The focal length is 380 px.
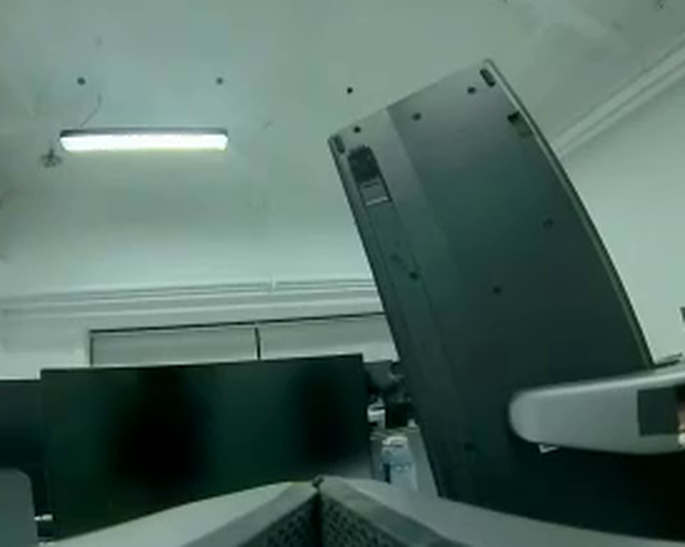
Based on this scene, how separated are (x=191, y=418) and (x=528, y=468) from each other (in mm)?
571

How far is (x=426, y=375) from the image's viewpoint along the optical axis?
20.0 centimetres

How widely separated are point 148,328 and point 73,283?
907 millimetres

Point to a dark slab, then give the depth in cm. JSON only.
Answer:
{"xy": [486, 315], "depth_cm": 19.3}

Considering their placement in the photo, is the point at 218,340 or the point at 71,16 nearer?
the point at 71,16

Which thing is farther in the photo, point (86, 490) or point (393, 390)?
point (393, 390)

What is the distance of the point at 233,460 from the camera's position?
1.994 feet

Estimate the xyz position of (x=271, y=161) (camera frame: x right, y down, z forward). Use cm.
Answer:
(-72.6, -117.5, 380.7)

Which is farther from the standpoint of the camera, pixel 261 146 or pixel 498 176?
pixel 261 146

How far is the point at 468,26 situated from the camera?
260.7 centimetres

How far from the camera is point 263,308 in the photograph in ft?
12.84

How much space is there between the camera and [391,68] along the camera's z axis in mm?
2960

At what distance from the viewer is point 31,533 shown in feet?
1.82

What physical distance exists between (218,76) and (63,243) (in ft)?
7.72

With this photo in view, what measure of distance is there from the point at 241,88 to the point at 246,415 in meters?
2.98

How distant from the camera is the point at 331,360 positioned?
767 mm

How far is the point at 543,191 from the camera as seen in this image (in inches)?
7.75

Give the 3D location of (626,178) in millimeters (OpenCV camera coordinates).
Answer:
(2469, -846, 2883)
